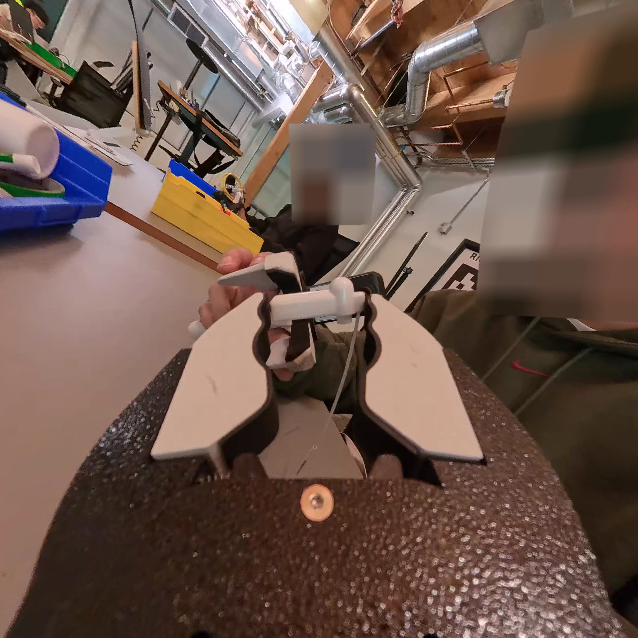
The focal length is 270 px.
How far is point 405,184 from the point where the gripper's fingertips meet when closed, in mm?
4489

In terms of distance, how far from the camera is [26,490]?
13.8cm

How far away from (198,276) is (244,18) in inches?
224.24

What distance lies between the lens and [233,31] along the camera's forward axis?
436.0cm

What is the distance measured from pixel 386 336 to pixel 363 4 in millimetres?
4825

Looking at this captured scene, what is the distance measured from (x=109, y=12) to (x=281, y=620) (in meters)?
8.339

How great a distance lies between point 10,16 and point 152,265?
4526mm

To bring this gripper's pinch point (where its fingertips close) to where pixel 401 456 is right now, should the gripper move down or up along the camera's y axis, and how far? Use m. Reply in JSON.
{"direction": "down", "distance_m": 0.044}

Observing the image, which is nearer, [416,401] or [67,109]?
[416,401]

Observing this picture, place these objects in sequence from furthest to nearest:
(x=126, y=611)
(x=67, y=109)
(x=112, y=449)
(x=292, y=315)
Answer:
1. (x=67, y=109)
2. (x=292, y=315)
3. (x=112, y=449)
4. (x=126, y=611)

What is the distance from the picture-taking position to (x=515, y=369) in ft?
1.146

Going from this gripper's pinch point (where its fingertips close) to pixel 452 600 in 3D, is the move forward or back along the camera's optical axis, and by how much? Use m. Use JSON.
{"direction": "back", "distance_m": 0.104}

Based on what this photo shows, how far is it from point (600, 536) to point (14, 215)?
24.06 inches

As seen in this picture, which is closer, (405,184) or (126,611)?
(126,611)

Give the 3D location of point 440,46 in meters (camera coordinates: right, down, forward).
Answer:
(0.934, -2.100, 2.064)

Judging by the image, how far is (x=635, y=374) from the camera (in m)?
0.278

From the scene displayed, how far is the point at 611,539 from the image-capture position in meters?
0.233

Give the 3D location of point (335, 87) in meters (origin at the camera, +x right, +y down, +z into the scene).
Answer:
(0.208, -2.858, 3.310)

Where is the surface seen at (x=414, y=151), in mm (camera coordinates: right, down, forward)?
(1398, -2454, 3918)

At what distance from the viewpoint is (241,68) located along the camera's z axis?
16.068ft

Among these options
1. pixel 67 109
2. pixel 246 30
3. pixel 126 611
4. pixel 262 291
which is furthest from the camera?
pixel 246 30

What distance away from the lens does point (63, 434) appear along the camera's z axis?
0.555 ft

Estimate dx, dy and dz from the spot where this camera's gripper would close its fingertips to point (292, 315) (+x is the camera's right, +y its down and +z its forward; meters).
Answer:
(-0.013, 0.009, -0.006)

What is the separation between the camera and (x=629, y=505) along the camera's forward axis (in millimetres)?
237

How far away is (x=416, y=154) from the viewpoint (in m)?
3.952

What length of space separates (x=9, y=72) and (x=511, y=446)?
4.516 metres

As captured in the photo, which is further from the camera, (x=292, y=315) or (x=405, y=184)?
(x=405, y=184)
